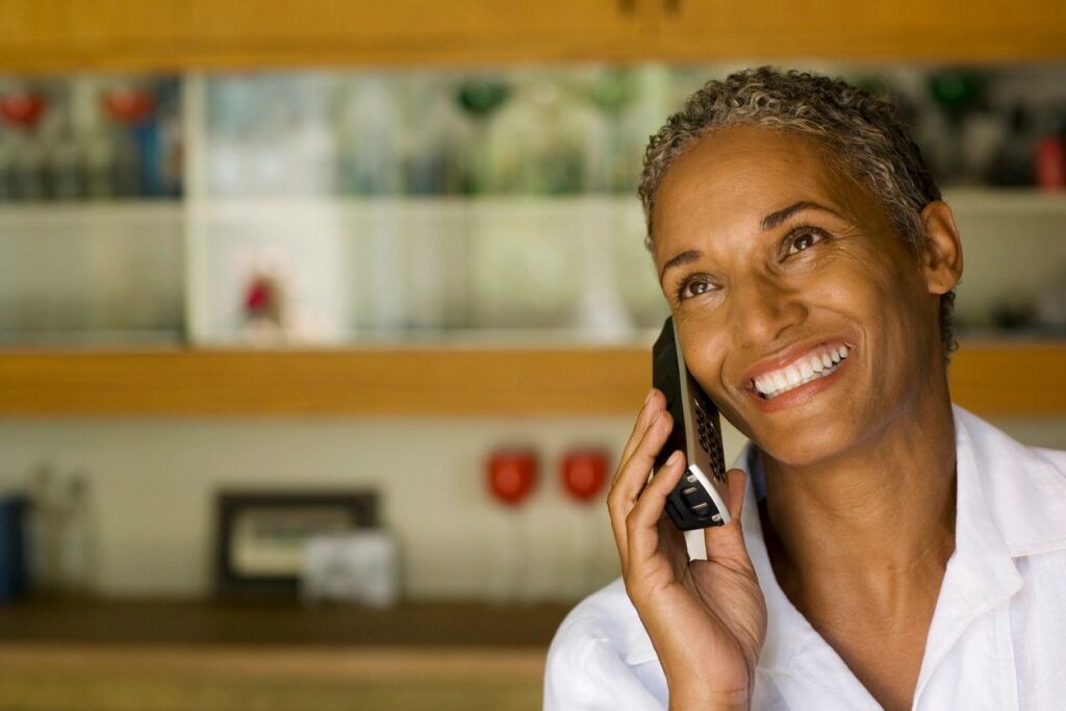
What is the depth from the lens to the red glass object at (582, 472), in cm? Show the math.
Edge pixels: (585, 448), (585, 503)
Real span parallel to the image plane ≈ 11.1 cm
Apparent span = 503 - 448 = 55 px
Focal length ≈ 1380 px
Distance = focal length × real span / apparent span = 1380 × 11.1 / 55 = 278.5 cm
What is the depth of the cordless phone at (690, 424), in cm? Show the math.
Edge pixels: (671, 317), (698, 530)
Real span parallel to the image plane ≈ 18.5 cm
Apparent span = √((698 - 671)² + (530 - 317)²) = 215 px
Distance = focal length × real span / apparent span = 1380 × 18.5 / 215 = 118.7 cm
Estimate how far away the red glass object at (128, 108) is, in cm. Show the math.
Edge pixels: (102, 104), (154, 104)
Real span parallel to the image plane ≈ 10.3 cm
Apparent span = 154 - 102 = 52 px
Distance = focal length × real span / apparent span = 1380 × 10.3 / 52 = 273.3 cm
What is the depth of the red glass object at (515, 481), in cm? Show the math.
Edge pixels: (511, 448), (511, 507)
Real span parallel to the image plane ≈ 12.0 cm
Apparent span = 507 - 448 = 59 px
Distance = focal length × real span / apparent span = 1380 × 12.0 / 59 = 280.7 cm
